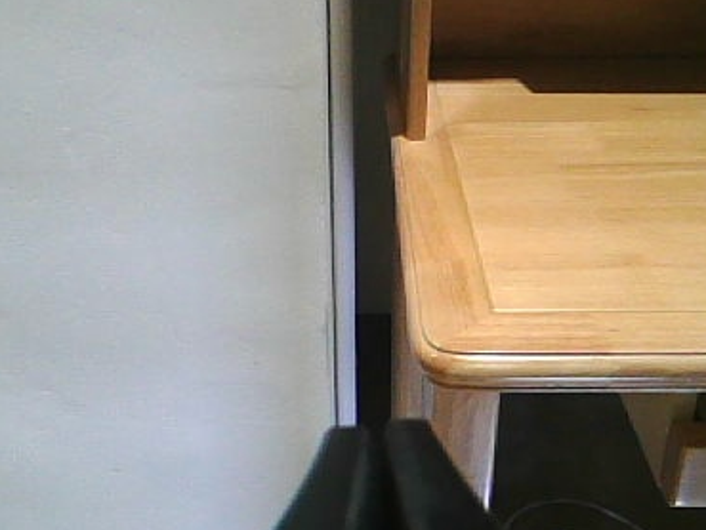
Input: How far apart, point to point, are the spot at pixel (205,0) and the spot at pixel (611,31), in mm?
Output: roughly 428 millimetres
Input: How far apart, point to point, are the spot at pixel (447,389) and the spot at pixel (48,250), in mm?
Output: roughly 423 millimetres
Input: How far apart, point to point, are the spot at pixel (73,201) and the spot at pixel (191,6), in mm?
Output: roughly 190 millimetres
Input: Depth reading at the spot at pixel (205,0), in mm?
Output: roughly 688 millimetres
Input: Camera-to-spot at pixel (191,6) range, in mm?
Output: roughly 690 millimetres
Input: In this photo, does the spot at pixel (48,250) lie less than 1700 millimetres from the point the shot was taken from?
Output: yep
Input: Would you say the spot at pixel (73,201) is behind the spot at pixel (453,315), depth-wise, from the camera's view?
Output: yep
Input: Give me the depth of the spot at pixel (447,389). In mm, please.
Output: roughly 503 millimetres
